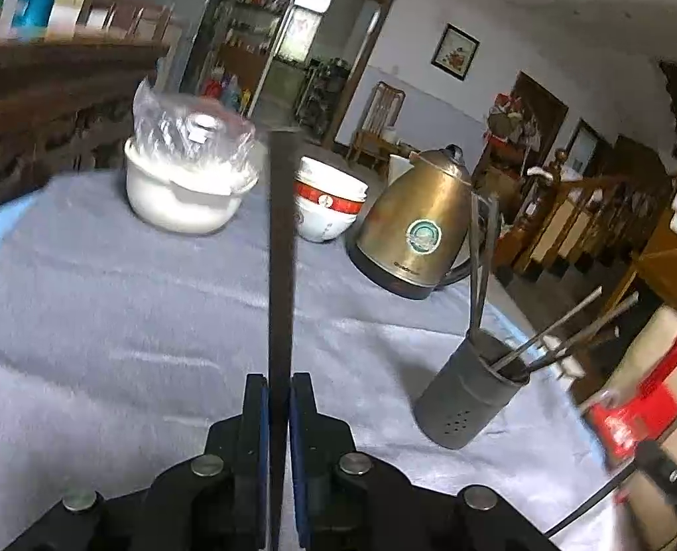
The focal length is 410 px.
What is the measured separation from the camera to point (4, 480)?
0.160 m

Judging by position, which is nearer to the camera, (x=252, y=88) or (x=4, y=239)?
(x=4, y=239)

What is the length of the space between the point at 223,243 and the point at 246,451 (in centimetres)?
46.3

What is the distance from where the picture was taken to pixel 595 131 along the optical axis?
15.669 ft

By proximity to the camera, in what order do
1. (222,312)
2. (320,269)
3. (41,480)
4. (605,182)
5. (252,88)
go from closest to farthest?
(41,480) → (222,312) → (320,269) → (605,182) → (252,88)

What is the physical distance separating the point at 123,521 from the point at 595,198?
3.783 meters

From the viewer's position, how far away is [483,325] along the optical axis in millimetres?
670

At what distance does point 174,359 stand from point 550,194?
331.3 centimetres

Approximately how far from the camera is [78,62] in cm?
41.7

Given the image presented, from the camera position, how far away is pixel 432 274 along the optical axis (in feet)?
1.981

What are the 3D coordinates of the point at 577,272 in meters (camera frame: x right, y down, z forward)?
(2.102, -0.032, 3.111)

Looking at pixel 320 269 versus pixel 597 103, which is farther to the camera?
pixel 597 103

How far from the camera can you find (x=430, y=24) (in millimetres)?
3970

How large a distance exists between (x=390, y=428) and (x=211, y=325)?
19.9 centimetres

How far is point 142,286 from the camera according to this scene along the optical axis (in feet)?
1.231

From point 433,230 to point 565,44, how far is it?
5386mm

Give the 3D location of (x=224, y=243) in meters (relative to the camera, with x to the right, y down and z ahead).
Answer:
(-0.150, -0.042, 0.522)

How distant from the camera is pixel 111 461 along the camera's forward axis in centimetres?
21.7

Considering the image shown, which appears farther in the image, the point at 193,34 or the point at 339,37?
the point at 339,37

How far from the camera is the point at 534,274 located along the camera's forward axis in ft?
10.252

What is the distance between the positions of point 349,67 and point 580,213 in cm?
299.5

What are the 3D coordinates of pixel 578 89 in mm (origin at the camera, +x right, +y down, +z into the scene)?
(3370, -2463, 4422)

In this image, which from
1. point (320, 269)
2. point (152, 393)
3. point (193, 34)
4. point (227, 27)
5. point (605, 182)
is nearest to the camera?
point (152, 393)
